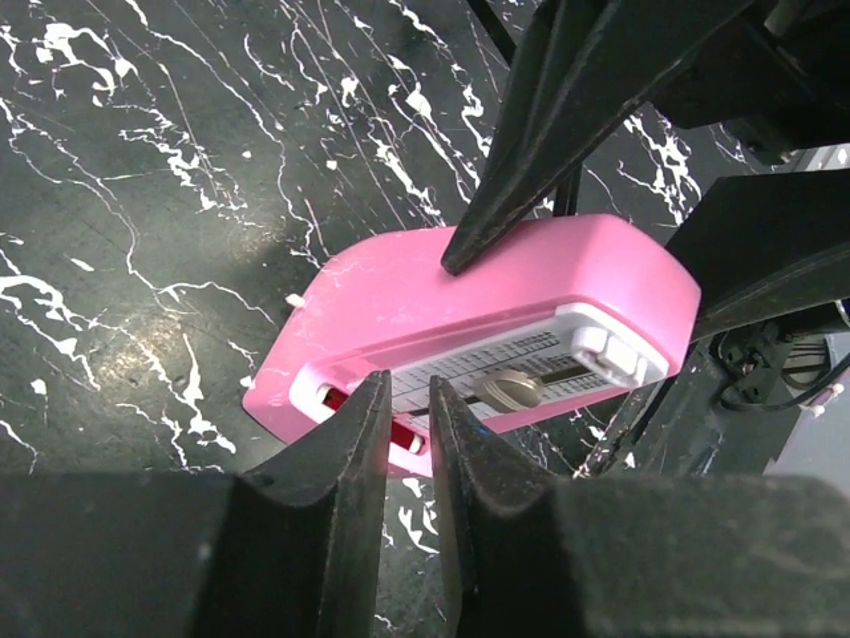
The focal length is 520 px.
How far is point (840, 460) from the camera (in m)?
0.479
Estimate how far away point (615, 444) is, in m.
0.376
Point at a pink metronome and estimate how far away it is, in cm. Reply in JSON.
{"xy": [574, 315], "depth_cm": 11.7}
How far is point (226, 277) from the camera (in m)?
0.275
